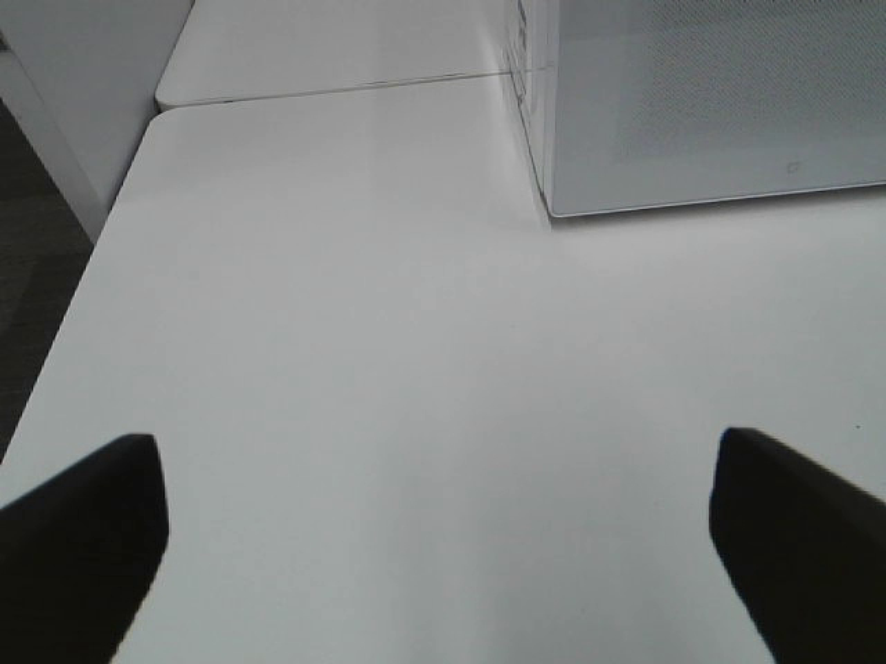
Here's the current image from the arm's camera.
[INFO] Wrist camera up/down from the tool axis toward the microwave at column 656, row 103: Up.
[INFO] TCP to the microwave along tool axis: 14.7 inches.
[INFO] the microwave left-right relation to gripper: Right.
